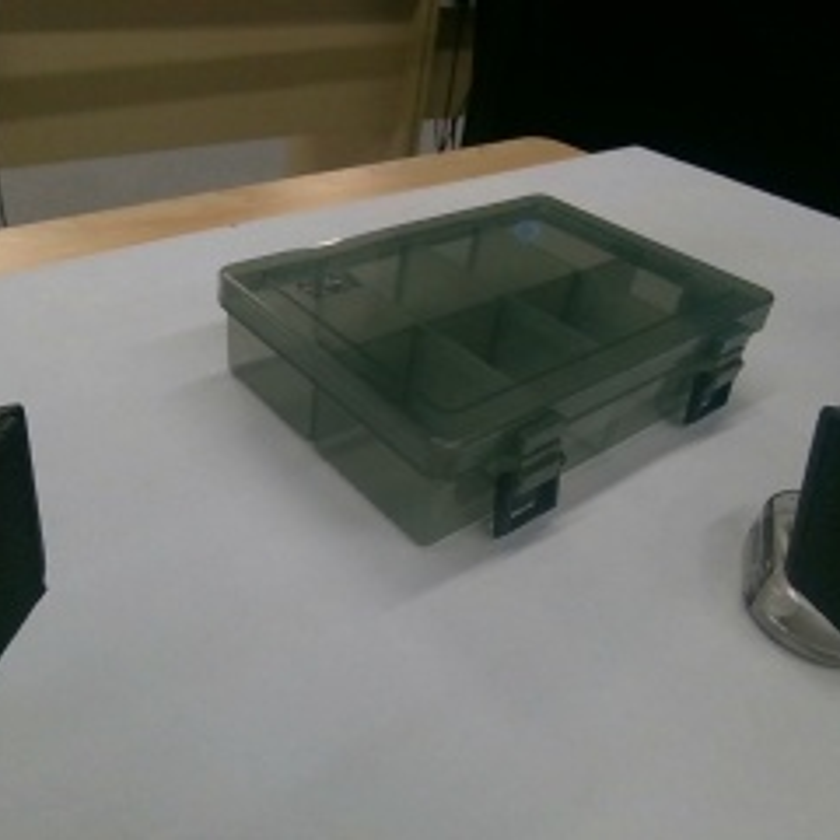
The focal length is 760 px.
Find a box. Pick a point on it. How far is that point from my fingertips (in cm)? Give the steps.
Where the fingertips would meet: at (402, 463), depth ≈ 11.2 cm
Box: at (470, 341), depth ≈ 28.6 cm
Forward = object depth − fingertip depth = 28.6 − 11.2 = 17.4 cm
Right of the fingertips ≈ 4.3 cm
Down from the fingertips ≈ -3.6 cm
Distance = √(forward² + right² + down²) = √(17.4² + 4.3² + (-3.6)²) = 18.3 cm
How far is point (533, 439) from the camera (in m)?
0.239
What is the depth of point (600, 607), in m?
0.235
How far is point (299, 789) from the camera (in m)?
0.182
